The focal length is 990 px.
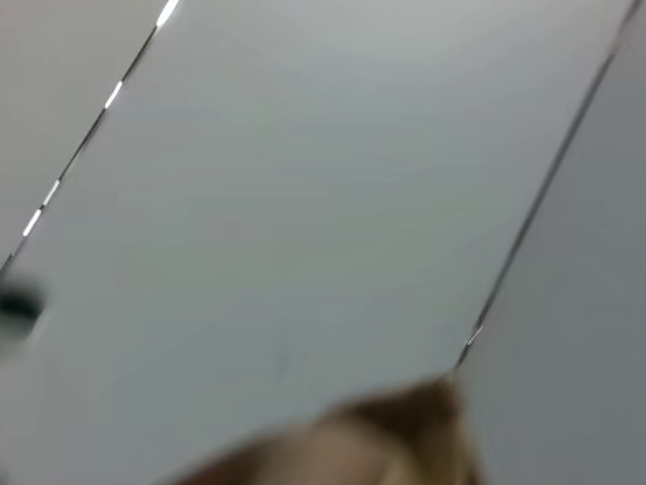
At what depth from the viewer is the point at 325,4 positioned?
92.9 centimetres

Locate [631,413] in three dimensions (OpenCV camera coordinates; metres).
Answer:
(0.228, 0.126, 0.731)

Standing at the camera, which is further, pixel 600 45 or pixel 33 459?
pixel 600 45

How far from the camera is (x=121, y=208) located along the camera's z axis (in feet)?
2.78

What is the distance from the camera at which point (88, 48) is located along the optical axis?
33.41 inches

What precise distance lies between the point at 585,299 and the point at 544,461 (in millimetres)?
147

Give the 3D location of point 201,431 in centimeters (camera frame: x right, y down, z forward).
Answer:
(-10.6, 16.4, 86.3)

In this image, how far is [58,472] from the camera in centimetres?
80.9

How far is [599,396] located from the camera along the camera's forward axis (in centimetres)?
76.9

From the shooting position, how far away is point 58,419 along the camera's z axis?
0.81 meters

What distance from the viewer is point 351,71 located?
0.94 m

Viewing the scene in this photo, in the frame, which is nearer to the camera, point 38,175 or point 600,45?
point 38,175

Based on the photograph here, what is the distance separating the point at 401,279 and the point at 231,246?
171mm

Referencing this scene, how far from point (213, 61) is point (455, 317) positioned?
333 millimetres

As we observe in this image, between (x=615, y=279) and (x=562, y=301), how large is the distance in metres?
0.06

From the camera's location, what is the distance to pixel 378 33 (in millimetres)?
949

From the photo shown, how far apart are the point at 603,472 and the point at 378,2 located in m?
0.48

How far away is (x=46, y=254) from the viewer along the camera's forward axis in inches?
32.19

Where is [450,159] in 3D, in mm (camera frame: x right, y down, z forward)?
(124, -81, 973)

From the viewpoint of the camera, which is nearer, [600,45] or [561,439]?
[561,439]

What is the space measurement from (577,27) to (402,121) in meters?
0.23
